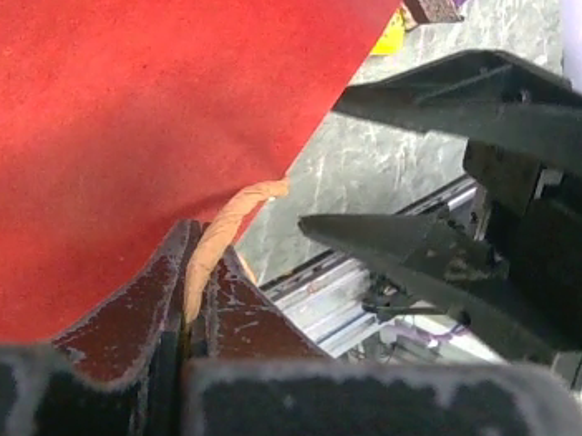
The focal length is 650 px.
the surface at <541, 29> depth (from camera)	0.717 metres
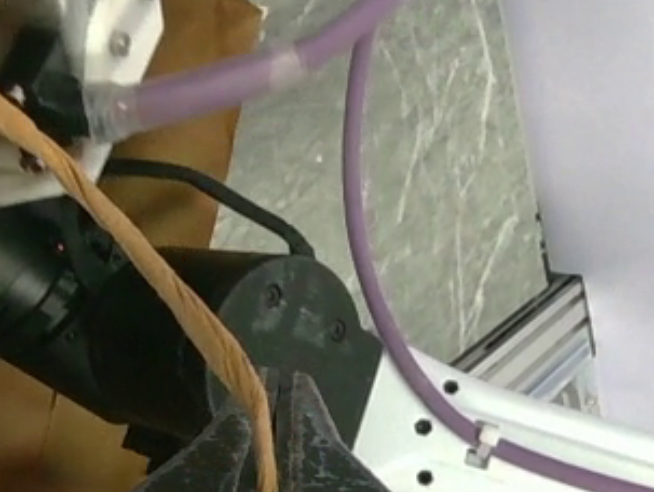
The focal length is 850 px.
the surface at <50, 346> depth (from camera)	0.238 metres
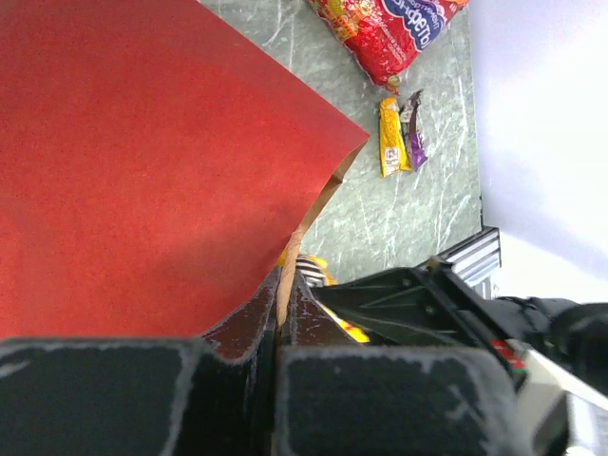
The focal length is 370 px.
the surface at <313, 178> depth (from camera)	0.170 metres
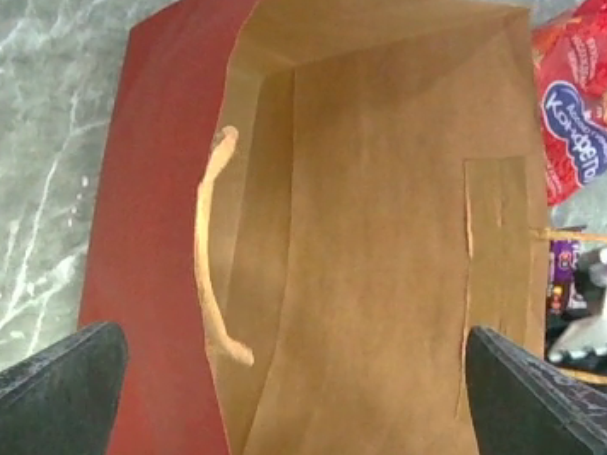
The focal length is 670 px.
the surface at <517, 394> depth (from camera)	0.108 metres
